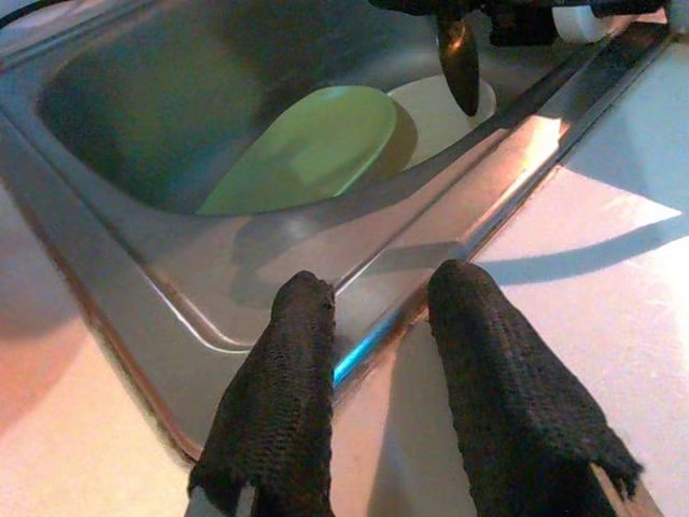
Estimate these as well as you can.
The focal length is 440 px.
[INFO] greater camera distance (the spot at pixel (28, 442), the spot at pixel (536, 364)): the spot at pixel (28, 442)
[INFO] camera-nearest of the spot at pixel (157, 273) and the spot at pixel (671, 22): the spot at pixel (157, 273)
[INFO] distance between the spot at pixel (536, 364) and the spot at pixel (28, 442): 136 mm
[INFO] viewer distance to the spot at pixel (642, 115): 148 mm
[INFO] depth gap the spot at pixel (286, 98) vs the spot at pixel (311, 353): 409 mm
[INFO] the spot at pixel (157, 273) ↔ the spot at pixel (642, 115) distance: 172 mm
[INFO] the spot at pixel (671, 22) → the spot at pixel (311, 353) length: 196 mm
